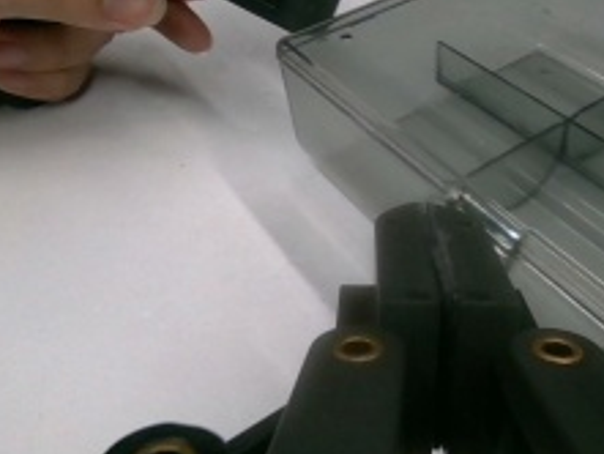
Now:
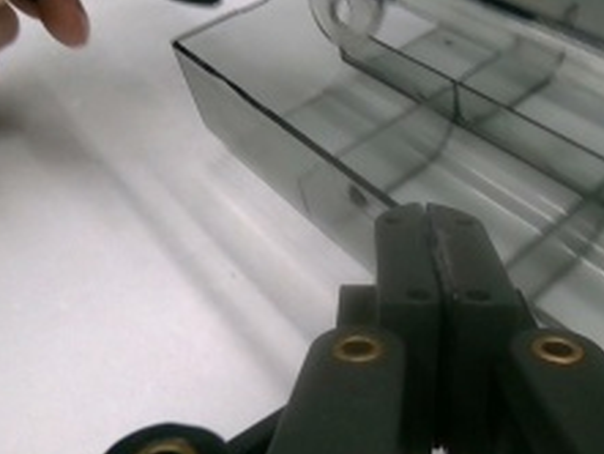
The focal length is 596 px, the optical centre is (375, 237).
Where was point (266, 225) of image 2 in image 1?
[354, 250]
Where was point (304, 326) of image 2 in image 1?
hidden
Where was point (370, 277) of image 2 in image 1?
hidden
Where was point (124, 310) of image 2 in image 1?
[206, 327]
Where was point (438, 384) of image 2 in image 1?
on the gripper
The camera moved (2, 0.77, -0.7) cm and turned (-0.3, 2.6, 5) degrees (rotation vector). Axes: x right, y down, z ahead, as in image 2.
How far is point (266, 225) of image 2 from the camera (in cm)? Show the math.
In image 1: (354, 250)
Lens distortion: small
Corrected for the turn = (354, 250) rotated by (0.3, -2.6, -5) degrees = (328, 250)
Shift in x = 328 - 266 = 62 px
Pixels from centre = 328 - 375 = -47 px
Depth = (focal length * move right - pixels from centre * move ahead) / shift = (596 * 2 - (-47) * (-0.7)) / 62 = (1192 - 32.9) / 62 = 1159.1 / 62 = 18.7 cm
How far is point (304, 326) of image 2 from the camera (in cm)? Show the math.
In image 1: hidden, so can't triangulate
Depth by eye: about 16.1 cm
